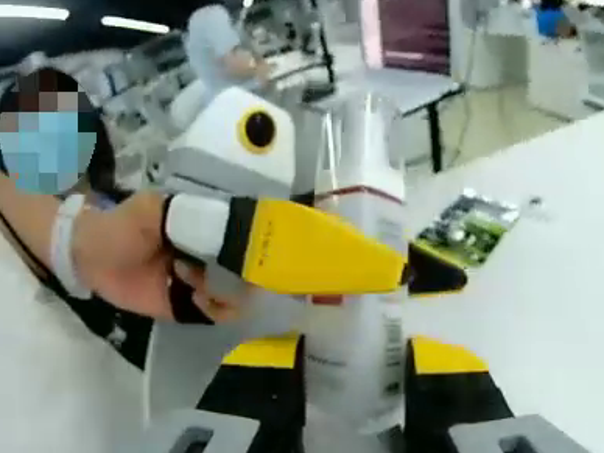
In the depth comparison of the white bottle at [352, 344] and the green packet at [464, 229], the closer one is the white bottle.
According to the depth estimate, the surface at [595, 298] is 10.7 inches from the camera.
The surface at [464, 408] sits 2.5 inches from the camera.
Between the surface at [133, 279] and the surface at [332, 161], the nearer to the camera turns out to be the surface at [332, 161].
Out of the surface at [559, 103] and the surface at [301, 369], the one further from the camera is the surface at [559, 103].
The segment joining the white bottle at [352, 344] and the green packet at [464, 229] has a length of 16.6 inches.
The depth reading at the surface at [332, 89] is 31.1 inches.
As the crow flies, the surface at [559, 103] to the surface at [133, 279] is 119.3 inches.
